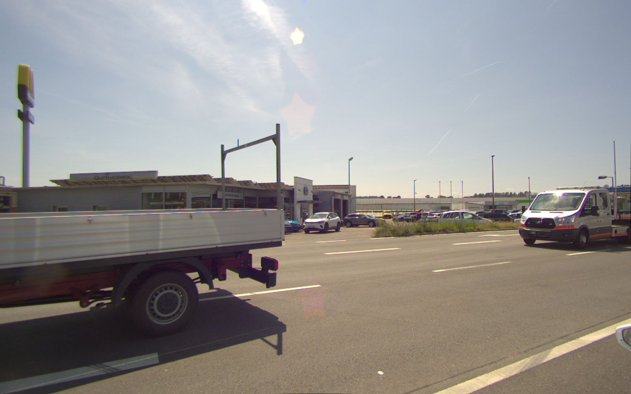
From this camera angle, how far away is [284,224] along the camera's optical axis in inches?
177

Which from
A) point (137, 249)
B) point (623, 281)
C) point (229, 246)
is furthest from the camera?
point (623, 281)

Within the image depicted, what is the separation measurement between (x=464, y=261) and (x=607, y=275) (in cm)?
280

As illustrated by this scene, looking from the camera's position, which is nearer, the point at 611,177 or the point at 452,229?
the point at 452,229

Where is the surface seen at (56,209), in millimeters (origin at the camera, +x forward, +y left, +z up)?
(4502, 3638, -142)

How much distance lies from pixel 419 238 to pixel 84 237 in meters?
13.1

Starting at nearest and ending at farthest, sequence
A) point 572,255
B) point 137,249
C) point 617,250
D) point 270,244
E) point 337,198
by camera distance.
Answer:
point 137,249, point 270,244, point 572,255, point 617,250, point 337,198

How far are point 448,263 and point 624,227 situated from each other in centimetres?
1111

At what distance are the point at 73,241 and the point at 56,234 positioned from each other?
150mm

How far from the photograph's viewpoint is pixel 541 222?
12.4m

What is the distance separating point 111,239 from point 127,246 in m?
0.16

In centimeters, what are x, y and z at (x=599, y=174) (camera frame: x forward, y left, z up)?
(3016, -2628, 222)

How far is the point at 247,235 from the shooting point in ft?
13.5

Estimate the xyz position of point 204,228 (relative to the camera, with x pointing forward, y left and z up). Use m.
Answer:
(3.82, 1.33, -0.32)

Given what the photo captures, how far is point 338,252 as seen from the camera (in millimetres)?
10074

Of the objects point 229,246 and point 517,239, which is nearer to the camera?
point 229,246

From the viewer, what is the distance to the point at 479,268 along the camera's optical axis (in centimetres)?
750

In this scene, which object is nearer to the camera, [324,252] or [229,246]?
[229,246]

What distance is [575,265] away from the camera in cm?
791

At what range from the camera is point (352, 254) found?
973cm

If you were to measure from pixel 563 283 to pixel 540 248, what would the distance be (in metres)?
6.13

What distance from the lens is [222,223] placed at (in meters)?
3.97

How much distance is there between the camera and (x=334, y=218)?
27493 mm
